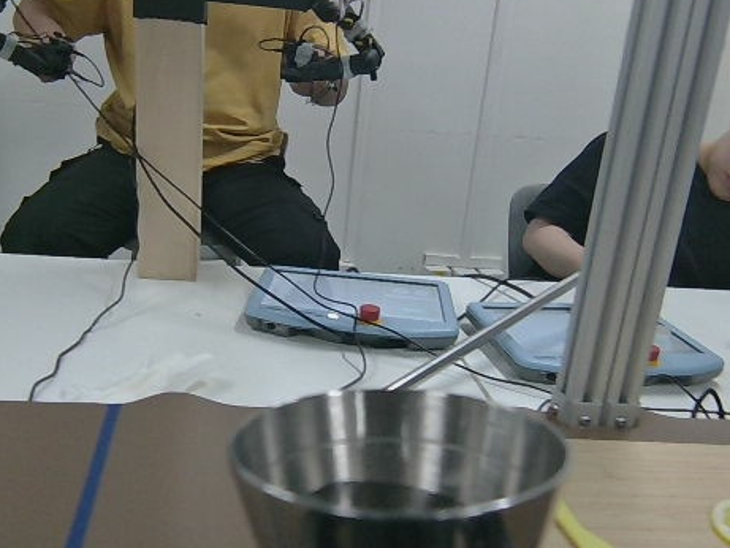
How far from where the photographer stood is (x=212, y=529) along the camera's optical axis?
446mm

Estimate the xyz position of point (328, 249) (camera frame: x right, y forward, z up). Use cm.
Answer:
(-7.0, 140.2, 4.7)

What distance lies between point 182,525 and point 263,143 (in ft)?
3.993

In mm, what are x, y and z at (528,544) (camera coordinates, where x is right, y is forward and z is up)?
(23, 105, -38)

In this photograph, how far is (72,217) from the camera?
1.304m

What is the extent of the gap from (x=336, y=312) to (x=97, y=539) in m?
0.604

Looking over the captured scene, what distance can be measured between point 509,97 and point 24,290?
185.5 cm

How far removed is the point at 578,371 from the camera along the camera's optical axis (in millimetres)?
603

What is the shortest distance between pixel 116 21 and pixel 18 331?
0.858 meters

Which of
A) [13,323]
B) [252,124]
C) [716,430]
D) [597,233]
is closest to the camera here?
[597,233]

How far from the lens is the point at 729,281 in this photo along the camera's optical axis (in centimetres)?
153.8

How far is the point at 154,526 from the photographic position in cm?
44.2

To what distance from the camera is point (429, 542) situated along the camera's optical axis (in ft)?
0.319

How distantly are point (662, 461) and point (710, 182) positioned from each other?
111.3cm

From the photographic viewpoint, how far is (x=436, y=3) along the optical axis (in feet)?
7.739

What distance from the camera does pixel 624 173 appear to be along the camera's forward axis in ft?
1.818

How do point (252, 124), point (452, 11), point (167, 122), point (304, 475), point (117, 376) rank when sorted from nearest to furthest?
point (304, 475) < point (117, 376) < point (167, 122) < point (252, 124) < point (452, 11)

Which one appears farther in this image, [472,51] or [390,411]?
[472,51]

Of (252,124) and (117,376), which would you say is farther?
(252,124)

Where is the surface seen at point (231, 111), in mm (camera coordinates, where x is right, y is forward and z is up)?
(-278, 1532, 339)

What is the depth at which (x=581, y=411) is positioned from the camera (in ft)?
2.005

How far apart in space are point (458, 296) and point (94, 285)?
1.879 ft

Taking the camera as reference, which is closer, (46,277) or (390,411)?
(390,411)
